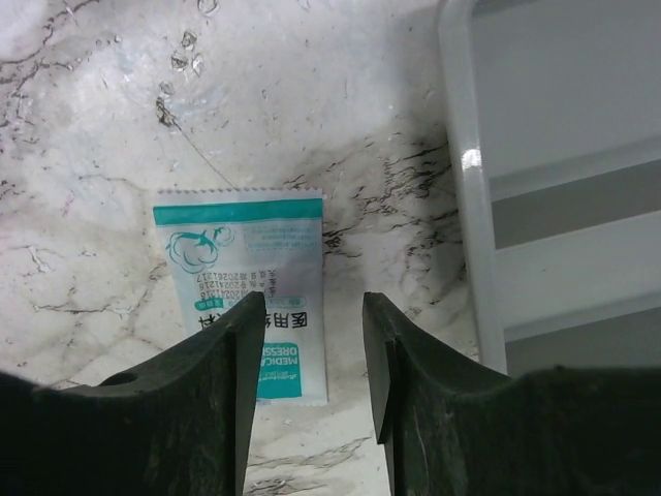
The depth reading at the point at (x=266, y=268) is 156 millimetres.
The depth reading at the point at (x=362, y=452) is 202 millimetres.
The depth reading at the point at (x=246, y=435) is 121 millimetres.
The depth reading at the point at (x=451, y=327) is 171 millimetres.
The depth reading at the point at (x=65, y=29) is 120 millimetres.
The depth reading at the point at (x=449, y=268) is 159 millimetres.
